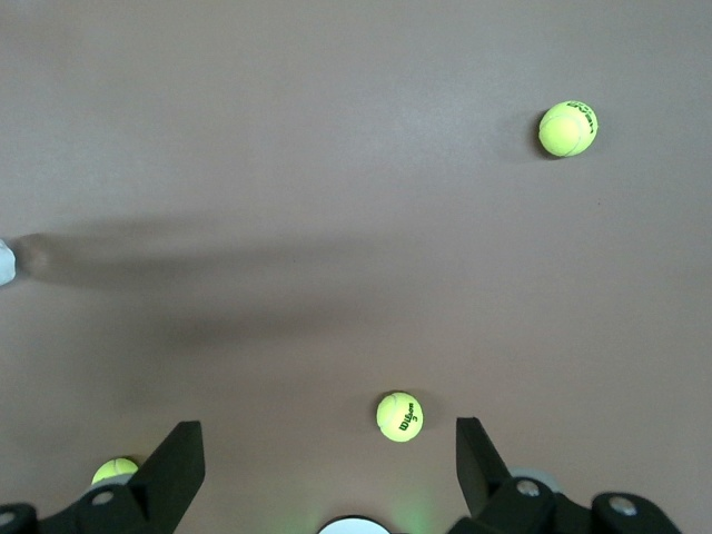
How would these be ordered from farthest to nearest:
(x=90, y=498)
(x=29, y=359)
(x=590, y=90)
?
(x=29, y=359)
(x=590, y=90)
(x=90, y=498)

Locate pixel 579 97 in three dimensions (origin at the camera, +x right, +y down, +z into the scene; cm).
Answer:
(29.0, -22.6, 56.2)

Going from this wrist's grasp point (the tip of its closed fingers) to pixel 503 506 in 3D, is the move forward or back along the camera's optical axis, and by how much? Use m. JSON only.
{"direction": "back", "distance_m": 0.064}

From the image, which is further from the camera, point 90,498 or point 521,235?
point 521,235

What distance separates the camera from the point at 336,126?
58.1 centimetres

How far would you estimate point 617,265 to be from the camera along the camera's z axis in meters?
0.607

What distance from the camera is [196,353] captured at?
0.661m

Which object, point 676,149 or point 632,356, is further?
point 632,356

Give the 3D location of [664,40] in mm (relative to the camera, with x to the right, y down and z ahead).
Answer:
(389, -290, 543)

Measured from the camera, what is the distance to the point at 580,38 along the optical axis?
0.546 metres

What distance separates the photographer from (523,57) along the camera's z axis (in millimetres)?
553

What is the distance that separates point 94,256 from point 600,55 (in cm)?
75.4

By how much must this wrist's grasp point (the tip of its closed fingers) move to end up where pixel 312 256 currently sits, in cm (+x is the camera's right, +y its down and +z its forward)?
(-5.6, -7.7, 45.8)

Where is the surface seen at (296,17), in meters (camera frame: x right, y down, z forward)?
(-0.081, -0.326, 0.553)

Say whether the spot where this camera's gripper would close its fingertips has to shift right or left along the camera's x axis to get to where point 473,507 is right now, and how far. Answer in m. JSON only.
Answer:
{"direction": "right", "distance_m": 0.049}

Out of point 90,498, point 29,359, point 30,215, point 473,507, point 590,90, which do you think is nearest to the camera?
point 90,498

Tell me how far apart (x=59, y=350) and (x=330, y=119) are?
55.1 cm

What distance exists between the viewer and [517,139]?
1.889 feet

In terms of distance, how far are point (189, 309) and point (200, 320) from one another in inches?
0.92

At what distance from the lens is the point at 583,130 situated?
0.515m

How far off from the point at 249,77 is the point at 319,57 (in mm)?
97

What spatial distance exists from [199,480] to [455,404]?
1.852 ft

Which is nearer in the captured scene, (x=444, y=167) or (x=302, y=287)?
(x=444, y=167)

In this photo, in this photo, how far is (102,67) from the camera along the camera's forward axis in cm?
57.6

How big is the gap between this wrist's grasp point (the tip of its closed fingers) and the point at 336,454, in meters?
0.579

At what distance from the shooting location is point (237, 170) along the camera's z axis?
1.966 ft

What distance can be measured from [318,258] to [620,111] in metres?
0.451
